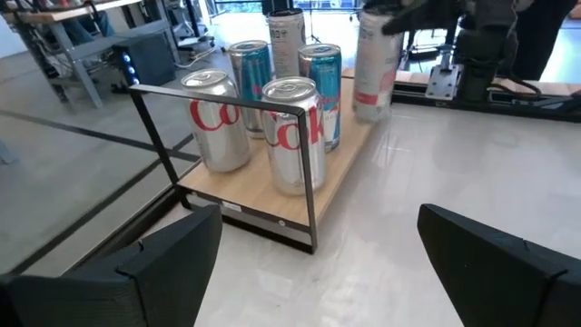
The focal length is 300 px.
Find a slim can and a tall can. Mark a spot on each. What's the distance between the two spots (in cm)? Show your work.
Slim can: pixel (378, 45), depth ≈ 36.5 cm
Tall can: pixel (320, 55), depth ≈ 33.4 cm
Offset in the image plane ≈ 7.9 cm
Depth offset = 36.5 − 33.4 = 3.1 cm
Straight-line distance = √(offset in the image plane² + depth offset²) = √(7.9² + 3.1²) = 8.5 cm
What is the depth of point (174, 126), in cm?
225.6
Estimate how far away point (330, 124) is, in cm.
38.3
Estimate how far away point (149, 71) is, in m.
2.875
